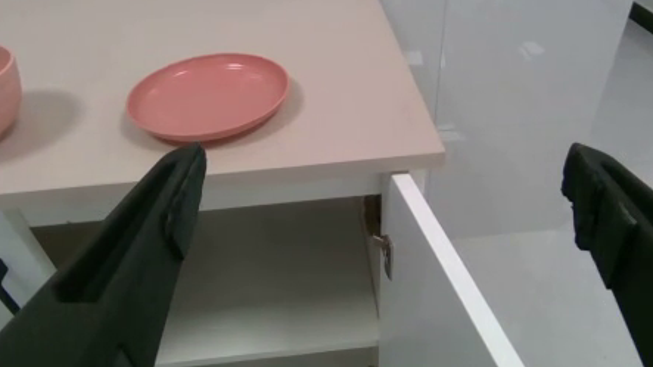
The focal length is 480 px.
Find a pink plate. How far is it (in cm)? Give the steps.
Position in the image: (214, 95)
Edge pixels: (127, 106), (288, 88)
Span in pixels = √((288 - 127)² + (106 - 88)²) = 162 px
Real span ≈ 16.6 cm
Distance = focal length × real span / span in pixels = 480 × 16.6 / 162 = 49.2 cm
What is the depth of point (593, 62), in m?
1.130
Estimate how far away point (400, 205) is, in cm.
44.2
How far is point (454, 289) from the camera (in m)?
0.357
